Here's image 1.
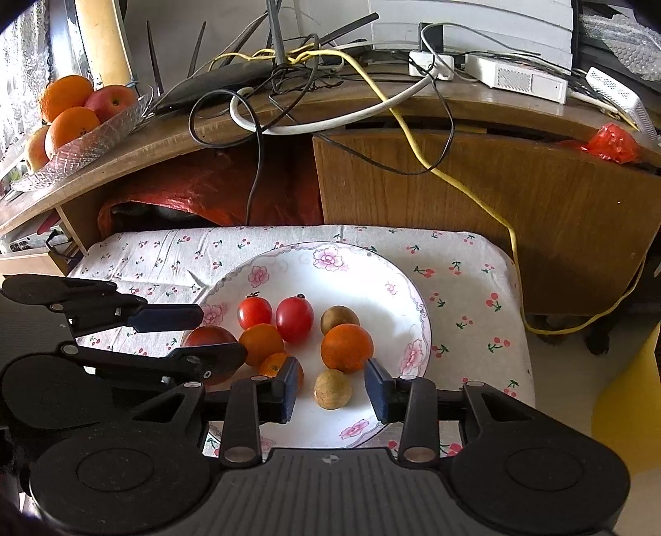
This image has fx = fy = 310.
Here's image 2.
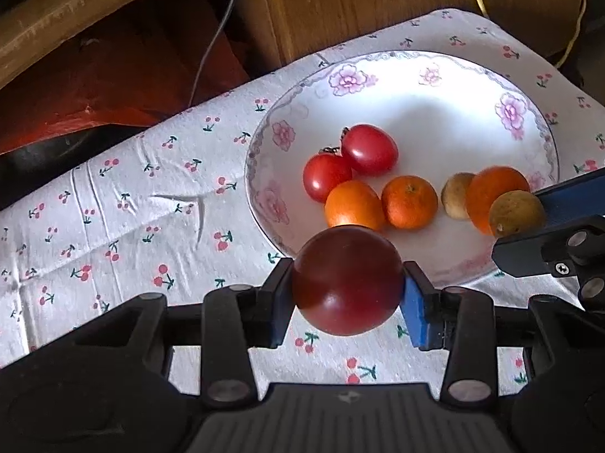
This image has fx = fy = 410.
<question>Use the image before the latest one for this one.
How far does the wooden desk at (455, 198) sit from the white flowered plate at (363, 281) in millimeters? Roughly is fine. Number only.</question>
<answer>124</answer>
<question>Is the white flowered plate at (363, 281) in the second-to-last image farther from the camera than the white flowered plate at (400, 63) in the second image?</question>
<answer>No</answer>
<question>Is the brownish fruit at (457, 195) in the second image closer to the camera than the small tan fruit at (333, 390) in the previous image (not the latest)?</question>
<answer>No</answer>
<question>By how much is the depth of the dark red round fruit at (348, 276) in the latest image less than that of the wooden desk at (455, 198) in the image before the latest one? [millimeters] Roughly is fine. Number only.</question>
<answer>136</answer>
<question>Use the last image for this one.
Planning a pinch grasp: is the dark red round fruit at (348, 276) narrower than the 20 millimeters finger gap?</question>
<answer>No</answer>
